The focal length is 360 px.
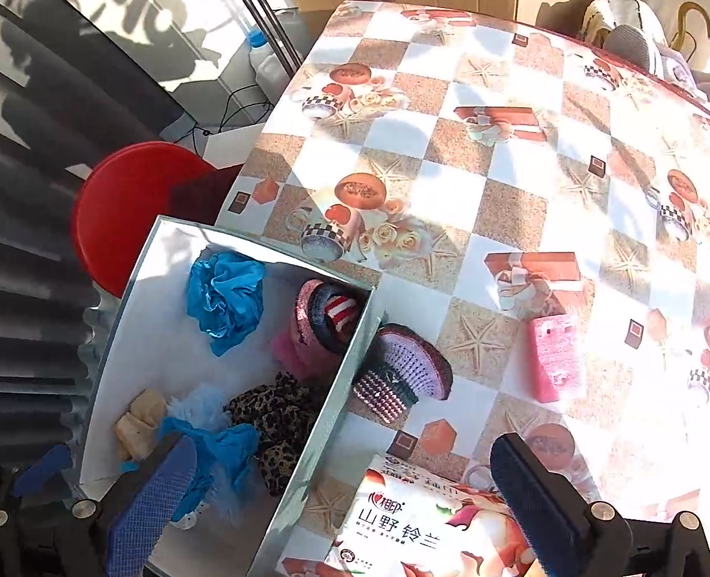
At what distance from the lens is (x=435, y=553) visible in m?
0.196

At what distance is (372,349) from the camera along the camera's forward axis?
270 mm

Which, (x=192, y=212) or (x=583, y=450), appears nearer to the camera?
(x=583, y=450)

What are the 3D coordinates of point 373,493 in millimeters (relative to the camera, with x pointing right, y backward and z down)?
(14, -220, 143)

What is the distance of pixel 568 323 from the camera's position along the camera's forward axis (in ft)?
0.850

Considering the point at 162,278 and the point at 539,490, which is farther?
the point at 162,278

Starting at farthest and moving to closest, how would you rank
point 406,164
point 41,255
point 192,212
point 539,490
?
point 41,255 > point 192,212 > point 406,164 > point 539,490

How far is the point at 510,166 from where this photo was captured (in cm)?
32.0

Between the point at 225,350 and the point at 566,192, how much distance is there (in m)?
0.370

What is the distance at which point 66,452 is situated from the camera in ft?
0.564

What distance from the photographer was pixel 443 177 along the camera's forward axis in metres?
0.332

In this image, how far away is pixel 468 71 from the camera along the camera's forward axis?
0.355m

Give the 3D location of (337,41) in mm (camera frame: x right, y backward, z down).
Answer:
(-19, -405, -344)

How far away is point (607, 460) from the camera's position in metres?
0.238

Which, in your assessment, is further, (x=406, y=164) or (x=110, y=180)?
(x=110, y=180)

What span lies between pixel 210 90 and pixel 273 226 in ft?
2.919

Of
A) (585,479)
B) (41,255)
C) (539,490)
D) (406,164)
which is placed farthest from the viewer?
(41,255)

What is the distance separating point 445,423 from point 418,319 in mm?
93

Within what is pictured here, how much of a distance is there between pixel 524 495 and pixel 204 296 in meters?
0.314

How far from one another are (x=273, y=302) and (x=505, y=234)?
0.745ft

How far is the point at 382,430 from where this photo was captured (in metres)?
0.290

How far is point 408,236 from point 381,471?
0.672 ft

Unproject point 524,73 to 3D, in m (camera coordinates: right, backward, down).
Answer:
(0.204, -0.340, -0.267)
